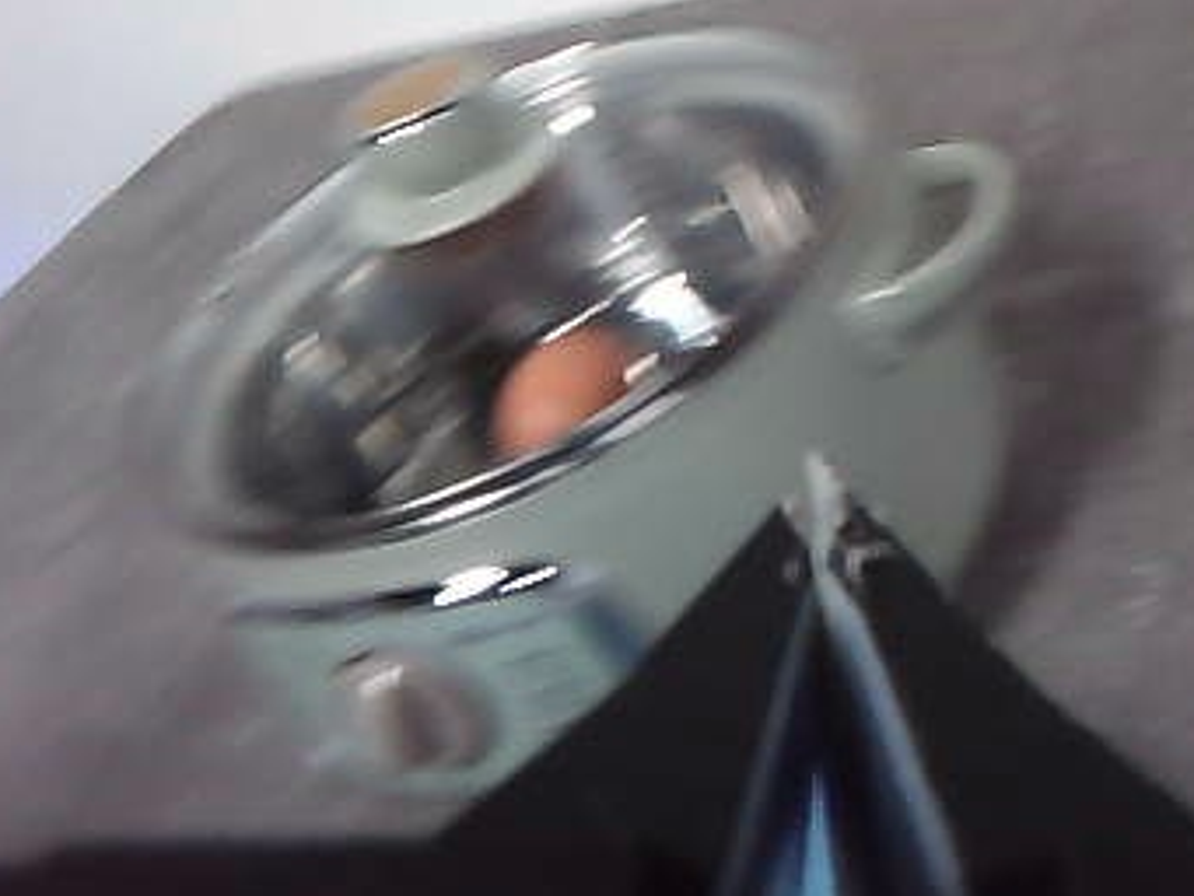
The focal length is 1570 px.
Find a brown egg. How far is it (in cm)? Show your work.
Pixel: (565, 379)
Endpoints: (492, 431), (624, 339)
Size in pixels = sqrt((624 - 492)**2 + (431 - 339)**2) = 161 px
Physical size ~ 5.1 cm
Distance from the camera = focal length * physical size / size in pixels = 1570 * 5.1 / 161 = 49.7 cm
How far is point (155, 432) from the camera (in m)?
0.468
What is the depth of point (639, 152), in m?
0.528
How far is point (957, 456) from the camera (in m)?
0.450
